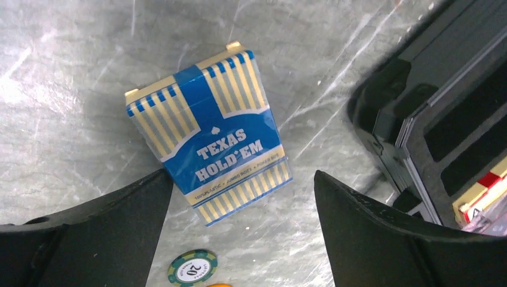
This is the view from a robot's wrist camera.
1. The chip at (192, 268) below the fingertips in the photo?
yes
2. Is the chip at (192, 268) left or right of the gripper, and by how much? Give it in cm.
4.2 to the left
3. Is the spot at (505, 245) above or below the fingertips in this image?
below
